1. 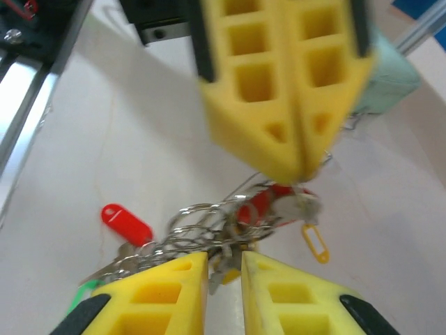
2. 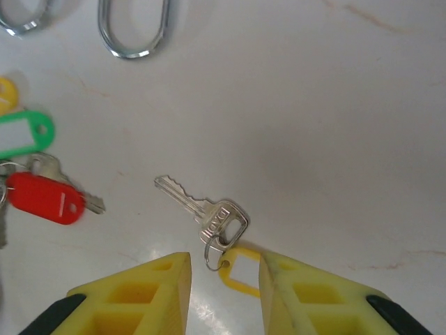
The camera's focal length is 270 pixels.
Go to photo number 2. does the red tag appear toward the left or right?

left

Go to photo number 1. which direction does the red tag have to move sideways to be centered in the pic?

right

